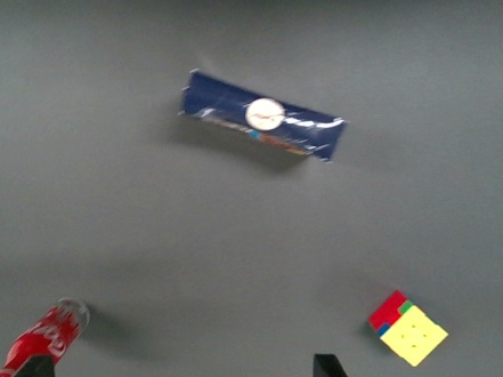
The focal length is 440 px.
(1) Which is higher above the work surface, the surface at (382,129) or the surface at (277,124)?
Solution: the surface at (277,124)
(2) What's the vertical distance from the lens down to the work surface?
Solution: 55.2 cm
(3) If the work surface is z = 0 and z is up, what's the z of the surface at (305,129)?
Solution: 12.6 cm
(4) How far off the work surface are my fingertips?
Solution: 40.9 cm
